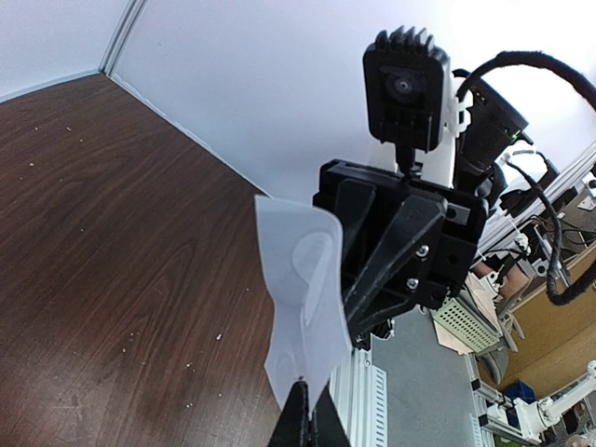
Measured point to point, the surface at (452, 266) and the strip at (303, 298) are 11 cm apart.
Looking through the camera, the surface at (345, 84) is about 57 cm away.
The estimated depth of the strip at (303, 298) from the camera is 9 cm.
The surface at (217, 294) and the surface at (345, 84) sit about 46 cm from each other.
From where the picture was taken, the surface at (504, 352) is about 192 cm away.
